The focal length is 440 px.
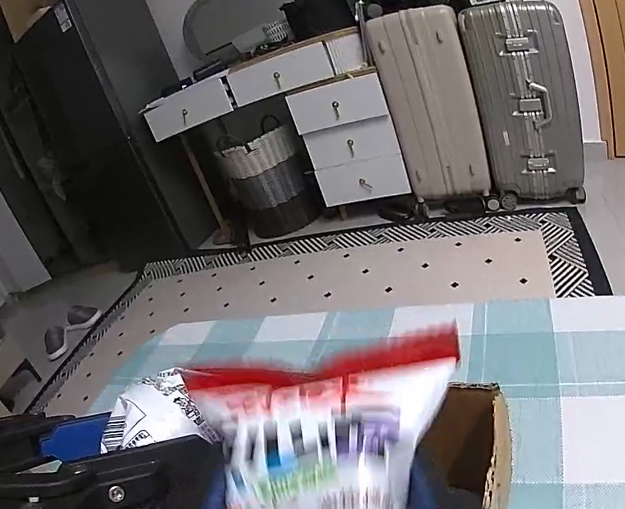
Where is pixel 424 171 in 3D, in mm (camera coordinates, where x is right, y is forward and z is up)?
(534, 2039, 412)

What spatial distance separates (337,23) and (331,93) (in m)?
0.349

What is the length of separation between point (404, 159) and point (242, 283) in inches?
38.10

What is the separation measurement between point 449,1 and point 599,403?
194.9 centimetres

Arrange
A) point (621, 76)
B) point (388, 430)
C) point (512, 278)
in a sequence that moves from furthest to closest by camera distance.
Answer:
point (621, 76), point (512, 278), point (388, 430)

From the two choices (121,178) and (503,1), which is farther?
(121,178)

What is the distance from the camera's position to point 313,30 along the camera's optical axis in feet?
5.969

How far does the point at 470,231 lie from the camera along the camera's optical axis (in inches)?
71.93

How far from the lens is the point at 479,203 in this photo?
6.662 feet

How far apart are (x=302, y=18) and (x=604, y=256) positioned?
1.629m

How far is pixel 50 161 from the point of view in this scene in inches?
91.85

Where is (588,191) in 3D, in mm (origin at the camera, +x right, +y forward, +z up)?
(1401, 1915, 394)

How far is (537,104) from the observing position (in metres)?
1.679

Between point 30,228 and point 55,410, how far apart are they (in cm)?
182.7

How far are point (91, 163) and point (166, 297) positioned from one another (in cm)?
88.5

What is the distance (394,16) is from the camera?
1.683 m

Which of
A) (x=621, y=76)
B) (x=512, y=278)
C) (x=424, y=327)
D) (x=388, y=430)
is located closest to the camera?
(x=388, y=430)

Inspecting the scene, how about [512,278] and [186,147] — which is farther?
[186,147]

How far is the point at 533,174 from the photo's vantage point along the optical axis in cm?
185.9

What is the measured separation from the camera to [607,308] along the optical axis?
36.4 centimetres

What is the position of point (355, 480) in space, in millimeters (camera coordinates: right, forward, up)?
(10, 89, -51)

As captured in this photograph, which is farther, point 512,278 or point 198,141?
point 198,141

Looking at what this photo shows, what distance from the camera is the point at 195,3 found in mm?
2028
